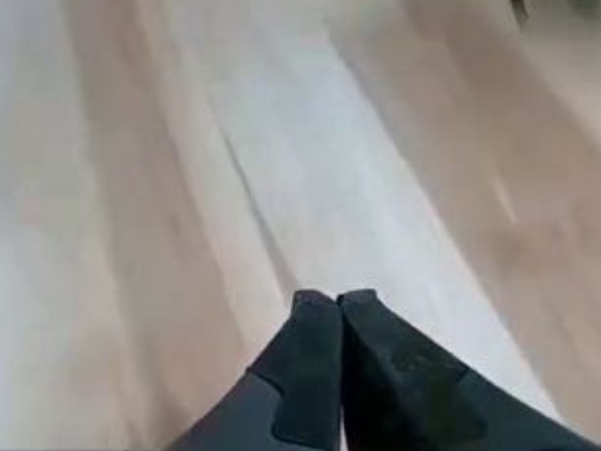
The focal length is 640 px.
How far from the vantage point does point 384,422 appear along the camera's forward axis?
7.5 cm

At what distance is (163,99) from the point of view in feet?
0.723

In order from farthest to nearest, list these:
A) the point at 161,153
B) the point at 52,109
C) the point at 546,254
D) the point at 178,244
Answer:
1. the point at 52,109
2. the point at 161,153
3. the point at 178,244
4. the point at 546,254

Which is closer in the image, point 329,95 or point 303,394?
point 303,394

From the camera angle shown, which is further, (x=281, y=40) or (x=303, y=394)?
(x=281, y=40)

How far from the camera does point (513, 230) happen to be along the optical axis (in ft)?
0.515

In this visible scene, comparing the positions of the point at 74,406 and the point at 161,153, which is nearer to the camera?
the point at 74,406

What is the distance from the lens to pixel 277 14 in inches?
8.87

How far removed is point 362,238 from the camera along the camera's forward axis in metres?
0.168

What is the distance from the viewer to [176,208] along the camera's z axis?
19.3 centimetres

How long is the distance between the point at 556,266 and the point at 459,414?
0.095 m

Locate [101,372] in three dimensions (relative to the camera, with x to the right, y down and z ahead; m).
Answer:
(-0.053, 0.039, 0.171)

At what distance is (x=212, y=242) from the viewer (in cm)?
18.2

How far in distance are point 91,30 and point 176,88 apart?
0.208ft

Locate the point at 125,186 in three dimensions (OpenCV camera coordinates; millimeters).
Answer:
(-56, -12, 204)

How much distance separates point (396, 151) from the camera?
18.0cm

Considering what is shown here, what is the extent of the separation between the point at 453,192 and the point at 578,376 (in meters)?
0.054

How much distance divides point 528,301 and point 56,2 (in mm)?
235

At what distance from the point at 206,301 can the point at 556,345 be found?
0.285ft

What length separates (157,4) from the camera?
25.2 centimetres

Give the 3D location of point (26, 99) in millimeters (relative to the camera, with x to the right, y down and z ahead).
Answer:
(-107, -49, 245)

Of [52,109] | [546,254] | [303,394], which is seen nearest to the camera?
[303,394]

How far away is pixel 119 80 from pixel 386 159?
11.2 centimetres
